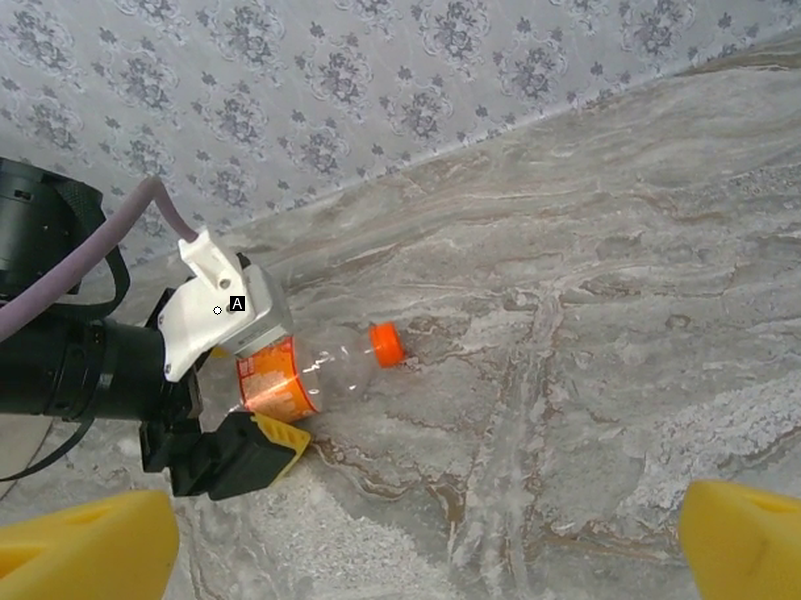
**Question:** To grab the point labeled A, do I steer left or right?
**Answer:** Left.

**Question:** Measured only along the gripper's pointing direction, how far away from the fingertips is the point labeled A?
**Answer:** Approx. 19.1 centimetres.

